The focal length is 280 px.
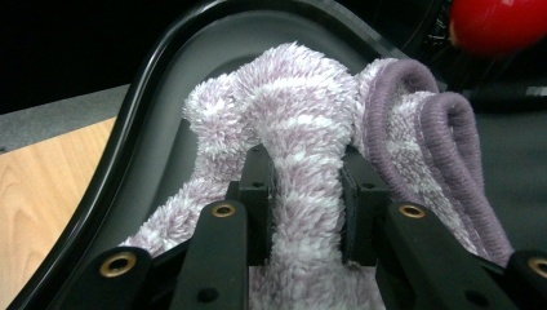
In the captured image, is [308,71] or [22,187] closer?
[308,71]

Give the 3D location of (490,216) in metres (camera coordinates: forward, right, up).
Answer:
(0.105, 0.082, -0.023)

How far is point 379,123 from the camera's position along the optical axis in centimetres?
10.0

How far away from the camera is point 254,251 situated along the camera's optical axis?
81 millimetres

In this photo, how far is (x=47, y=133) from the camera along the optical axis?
1083mm

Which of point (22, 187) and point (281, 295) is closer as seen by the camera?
point (281, 295)

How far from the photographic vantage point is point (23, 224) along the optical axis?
0.913 ft

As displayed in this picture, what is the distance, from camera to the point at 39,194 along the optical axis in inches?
11.90

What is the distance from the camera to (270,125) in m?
0.100

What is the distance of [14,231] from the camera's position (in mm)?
273

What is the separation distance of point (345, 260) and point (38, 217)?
1.086ft

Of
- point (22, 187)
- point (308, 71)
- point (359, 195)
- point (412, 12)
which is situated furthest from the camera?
point (412, 12)

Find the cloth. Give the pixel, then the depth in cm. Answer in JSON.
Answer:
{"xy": [307, 129], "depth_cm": 9.4}

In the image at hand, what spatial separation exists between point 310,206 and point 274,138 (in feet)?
0.089

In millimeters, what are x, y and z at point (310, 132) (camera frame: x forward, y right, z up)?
(93, 13, 8)

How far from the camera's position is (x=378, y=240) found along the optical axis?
7.5 cm

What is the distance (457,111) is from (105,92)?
1.335 metres

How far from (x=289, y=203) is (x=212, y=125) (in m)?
0.052
